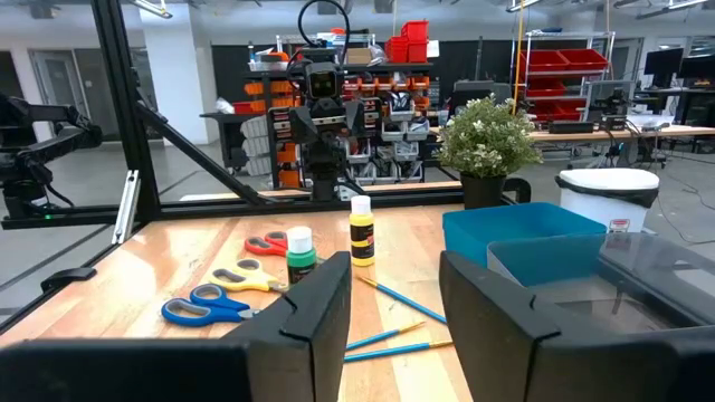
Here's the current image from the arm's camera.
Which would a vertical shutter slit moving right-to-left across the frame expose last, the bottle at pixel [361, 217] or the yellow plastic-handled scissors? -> the yellow plastic-handled scissors
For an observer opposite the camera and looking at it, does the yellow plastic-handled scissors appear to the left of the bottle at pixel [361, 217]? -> no
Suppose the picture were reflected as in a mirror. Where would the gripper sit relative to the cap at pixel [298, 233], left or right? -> left
